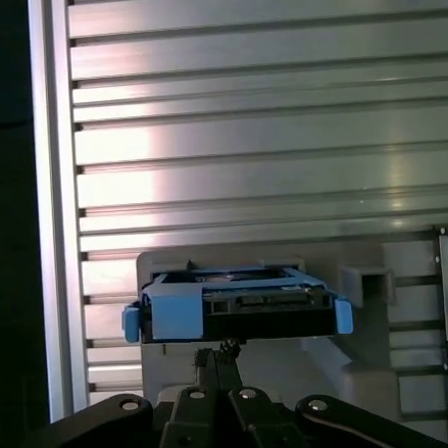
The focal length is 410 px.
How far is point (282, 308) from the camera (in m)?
0.209
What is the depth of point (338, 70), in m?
0.362
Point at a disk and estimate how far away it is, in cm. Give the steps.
Position in the image: (237, 304)
Opposite edges: (126, 308), (349, 301)
Size in the image = √((349 - 126)² + (308 - 301)²) = 223 px
True size ≈ 11.1 cm
Depth = focal length × true size / size in the image = 410 × 11.1 / 223 = 20.4 cm
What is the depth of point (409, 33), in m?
0.360
